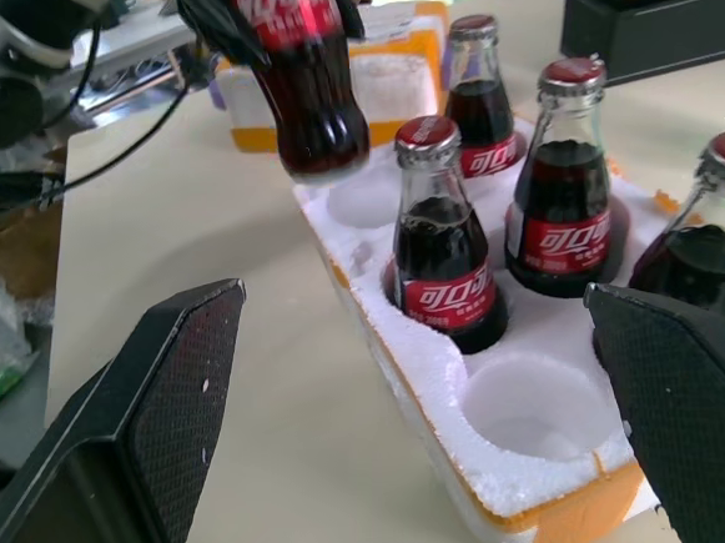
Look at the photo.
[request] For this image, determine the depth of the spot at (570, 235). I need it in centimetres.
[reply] 25.3 centimeters
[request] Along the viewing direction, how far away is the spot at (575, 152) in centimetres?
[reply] 23.3 centimeters
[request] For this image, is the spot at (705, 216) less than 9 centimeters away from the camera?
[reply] no
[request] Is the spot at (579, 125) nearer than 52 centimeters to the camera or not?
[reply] yes
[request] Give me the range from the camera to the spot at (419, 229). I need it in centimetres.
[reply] 22.8 centimeters
